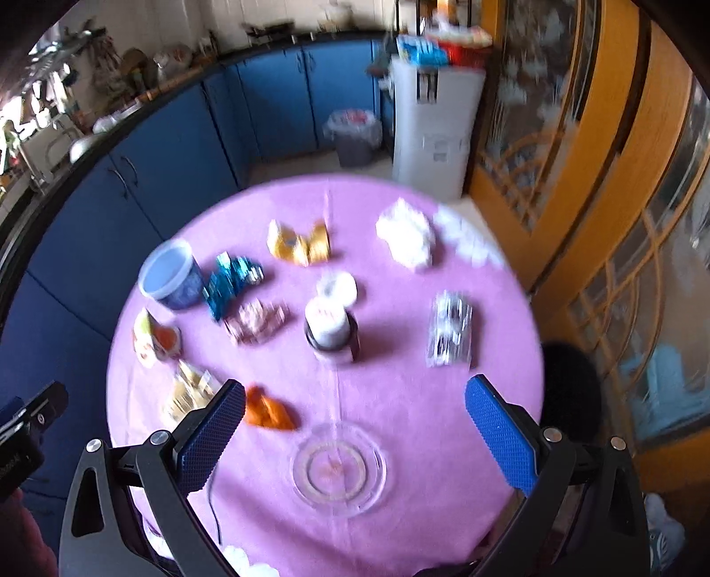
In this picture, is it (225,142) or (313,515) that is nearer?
(313,515)

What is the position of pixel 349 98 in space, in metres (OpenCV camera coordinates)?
(-0.037, -1.152, 1.231)

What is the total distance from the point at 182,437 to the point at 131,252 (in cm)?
69.9

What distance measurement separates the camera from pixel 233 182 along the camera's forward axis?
123.8 cm

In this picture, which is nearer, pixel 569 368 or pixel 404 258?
pixel 404 258

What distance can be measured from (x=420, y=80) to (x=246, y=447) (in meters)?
1.08

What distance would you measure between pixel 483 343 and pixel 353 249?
0.596 feet

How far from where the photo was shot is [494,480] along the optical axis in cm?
17.6

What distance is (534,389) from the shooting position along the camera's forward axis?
0.21 m

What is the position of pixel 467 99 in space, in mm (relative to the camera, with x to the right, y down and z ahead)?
(432, -777, 765)

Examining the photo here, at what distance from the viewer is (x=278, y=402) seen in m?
0.22

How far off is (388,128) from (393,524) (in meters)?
1.74

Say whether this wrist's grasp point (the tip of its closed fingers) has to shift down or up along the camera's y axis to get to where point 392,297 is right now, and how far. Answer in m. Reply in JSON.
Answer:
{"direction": "up", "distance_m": 0.040}

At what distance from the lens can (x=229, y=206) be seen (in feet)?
1.28

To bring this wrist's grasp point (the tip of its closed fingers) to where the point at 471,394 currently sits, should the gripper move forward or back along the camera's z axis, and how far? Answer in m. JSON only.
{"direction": "back", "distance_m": 0.026}

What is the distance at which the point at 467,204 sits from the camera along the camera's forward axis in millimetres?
1226

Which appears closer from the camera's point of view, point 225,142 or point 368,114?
point 225,142

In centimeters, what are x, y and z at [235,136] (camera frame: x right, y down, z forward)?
(-67.3, -92.3, 121.2)

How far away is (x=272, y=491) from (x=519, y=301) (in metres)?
0.32

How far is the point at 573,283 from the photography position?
2.059ft

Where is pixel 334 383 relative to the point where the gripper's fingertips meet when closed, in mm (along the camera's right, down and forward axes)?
(-20, 39, 109)

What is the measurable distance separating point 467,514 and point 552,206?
2.880 ft

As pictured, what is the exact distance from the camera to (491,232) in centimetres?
110.9

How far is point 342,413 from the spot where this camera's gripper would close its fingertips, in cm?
11.3

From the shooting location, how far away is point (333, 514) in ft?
0.57

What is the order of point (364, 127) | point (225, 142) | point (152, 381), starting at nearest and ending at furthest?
1. point (152, 381)
2. point (225, 142)
3. point (364, 127)

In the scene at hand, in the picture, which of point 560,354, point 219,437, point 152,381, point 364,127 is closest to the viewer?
point 219,437
